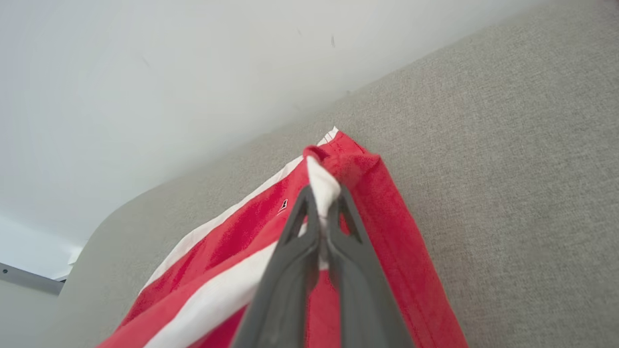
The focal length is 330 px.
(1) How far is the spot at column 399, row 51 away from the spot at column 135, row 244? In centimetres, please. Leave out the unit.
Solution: 46.4
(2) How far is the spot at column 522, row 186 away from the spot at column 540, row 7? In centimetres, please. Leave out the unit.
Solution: 19.3
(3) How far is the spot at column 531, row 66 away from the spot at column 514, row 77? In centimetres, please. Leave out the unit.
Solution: 1.4
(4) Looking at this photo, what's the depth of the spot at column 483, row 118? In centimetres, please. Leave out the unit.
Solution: 23.4
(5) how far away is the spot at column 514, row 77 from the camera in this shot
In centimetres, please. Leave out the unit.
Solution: 24.1
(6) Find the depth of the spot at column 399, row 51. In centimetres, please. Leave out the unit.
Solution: 47.0
